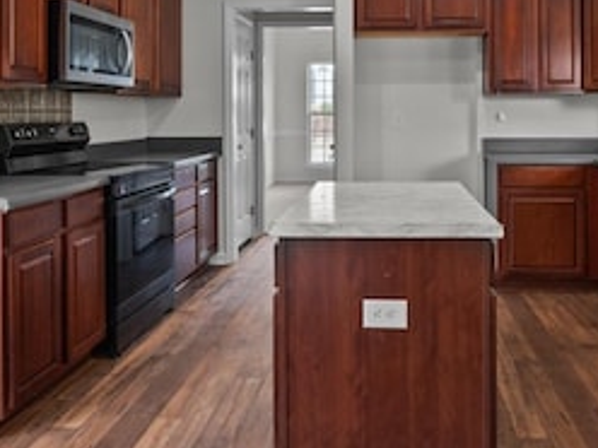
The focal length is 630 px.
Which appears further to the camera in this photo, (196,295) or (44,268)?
(196,295)

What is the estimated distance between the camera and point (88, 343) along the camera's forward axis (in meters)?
3.12

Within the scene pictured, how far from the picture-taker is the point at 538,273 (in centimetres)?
415

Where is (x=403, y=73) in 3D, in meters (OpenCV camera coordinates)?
(0.82, -1.18, 4.66)

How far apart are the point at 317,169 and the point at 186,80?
508 cm

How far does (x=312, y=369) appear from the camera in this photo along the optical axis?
1861mm

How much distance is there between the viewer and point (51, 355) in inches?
112

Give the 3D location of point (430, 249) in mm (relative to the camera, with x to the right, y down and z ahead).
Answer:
(374, 60, 1753)

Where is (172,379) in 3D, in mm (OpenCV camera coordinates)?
(-548, 667, 3073)

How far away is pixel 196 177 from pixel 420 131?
1.72 meters

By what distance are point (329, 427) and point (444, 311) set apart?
0.46 meters

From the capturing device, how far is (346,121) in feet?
13.8

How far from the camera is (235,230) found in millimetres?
5110

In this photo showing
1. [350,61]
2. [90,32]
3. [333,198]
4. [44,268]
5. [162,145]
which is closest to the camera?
[333,198]

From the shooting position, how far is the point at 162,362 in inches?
129

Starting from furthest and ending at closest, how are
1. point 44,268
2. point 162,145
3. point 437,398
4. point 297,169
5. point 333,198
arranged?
point 297,169 > point 162,145 > point 44,268 > point 333,198 > point 437,398

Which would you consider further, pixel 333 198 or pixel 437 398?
pixel 333 198

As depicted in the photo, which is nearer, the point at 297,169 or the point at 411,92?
the point at 411,92

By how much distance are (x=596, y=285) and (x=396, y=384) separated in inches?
113

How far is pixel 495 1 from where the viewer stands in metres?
4.08

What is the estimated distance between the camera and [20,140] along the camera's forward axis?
131 inches

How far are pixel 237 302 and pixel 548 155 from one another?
7.48 feet

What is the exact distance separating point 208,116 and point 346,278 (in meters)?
3.32
